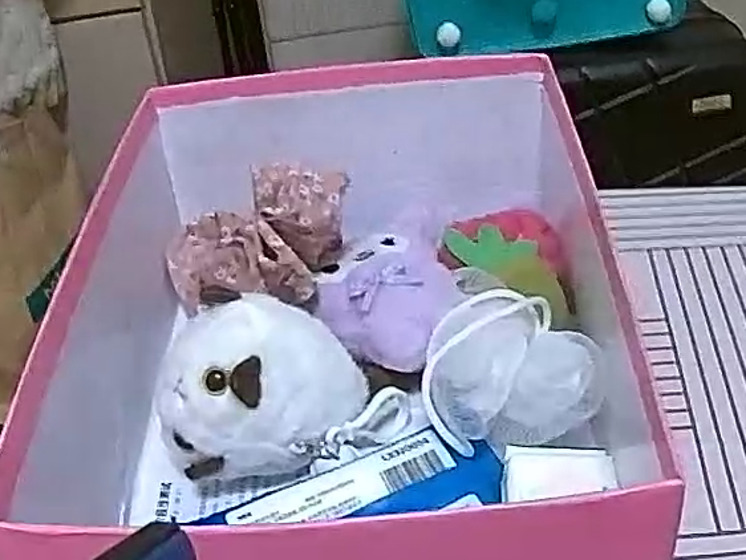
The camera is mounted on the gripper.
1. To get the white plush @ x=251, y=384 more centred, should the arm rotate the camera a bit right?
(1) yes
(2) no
(2)
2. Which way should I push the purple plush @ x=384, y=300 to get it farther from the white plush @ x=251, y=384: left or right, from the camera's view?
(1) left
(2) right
(2)
